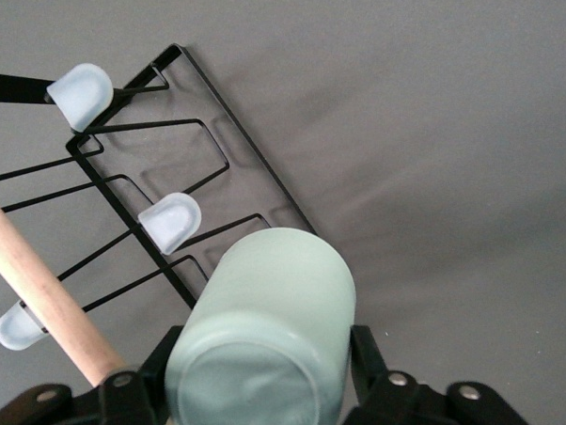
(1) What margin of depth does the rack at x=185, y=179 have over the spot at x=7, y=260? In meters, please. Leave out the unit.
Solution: 0.173
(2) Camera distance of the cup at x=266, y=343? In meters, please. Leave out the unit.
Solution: 0.111
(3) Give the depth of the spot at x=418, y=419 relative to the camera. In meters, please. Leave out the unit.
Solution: 0.099
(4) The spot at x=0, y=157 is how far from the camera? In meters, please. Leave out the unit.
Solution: 0.327
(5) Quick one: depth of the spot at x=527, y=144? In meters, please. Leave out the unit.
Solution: 0.267
